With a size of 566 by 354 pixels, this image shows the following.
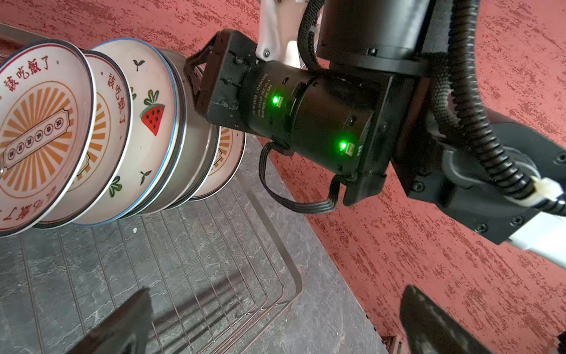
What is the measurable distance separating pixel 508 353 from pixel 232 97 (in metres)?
0.761

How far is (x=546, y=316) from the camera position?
537mm

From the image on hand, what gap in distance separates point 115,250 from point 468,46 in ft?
1.286

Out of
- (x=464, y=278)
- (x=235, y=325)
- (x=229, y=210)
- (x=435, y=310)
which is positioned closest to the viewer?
(x=435, y=310)

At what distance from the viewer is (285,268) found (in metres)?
0.536

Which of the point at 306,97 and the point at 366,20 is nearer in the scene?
the point at 366,20

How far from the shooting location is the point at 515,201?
0.396 feet

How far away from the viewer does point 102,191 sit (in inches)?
8.90

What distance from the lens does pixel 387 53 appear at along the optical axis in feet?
0.391

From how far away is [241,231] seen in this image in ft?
1.658

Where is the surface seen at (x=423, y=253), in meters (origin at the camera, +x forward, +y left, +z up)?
(0.640, -0.344, -0.173)

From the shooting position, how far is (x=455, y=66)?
0.113 metres

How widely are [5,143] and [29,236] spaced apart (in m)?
0.095

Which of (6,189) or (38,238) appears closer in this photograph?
(6,189)

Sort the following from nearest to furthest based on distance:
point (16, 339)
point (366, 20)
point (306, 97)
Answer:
point (366, 20)
point (306, 97)
point (16, 339)

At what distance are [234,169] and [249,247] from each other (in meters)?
0.182

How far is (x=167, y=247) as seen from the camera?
1.235 ft

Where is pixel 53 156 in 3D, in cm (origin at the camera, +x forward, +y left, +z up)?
(22.7, 21.4, 1.9)

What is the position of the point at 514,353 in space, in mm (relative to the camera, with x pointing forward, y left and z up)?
(568, -485, -344)

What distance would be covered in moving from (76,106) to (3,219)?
0.370 ft

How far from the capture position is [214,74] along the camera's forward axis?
0.177 meters

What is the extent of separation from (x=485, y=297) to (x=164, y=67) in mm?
751

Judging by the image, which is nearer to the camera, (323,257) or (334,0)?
(334,0)
